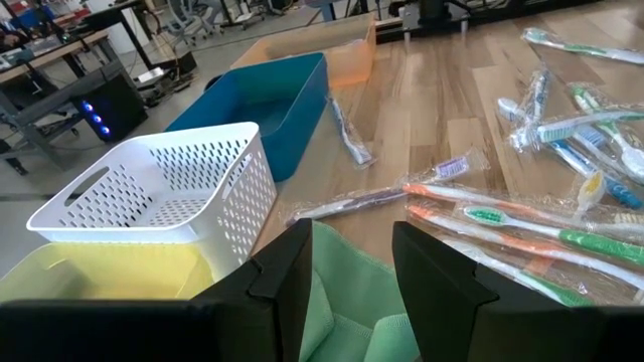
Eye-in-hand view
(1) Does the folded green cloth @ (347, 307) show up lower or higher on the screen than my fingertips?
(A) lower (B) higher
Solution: (A)
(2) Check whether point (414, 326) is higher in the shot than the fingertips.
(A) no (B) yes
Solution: (A)
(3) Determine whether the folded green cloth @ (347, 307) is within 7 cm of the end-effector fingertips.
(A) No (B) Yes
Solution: (A)
